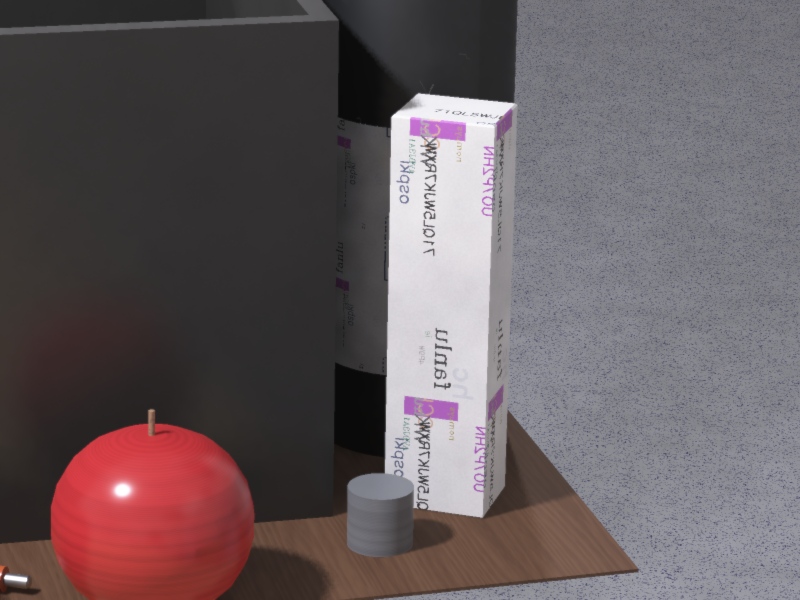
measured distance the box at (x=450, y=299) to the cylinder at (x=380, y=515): 0.10 m
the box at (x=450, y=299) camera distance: 1.26 m
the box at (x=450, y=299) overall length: 0.18 m
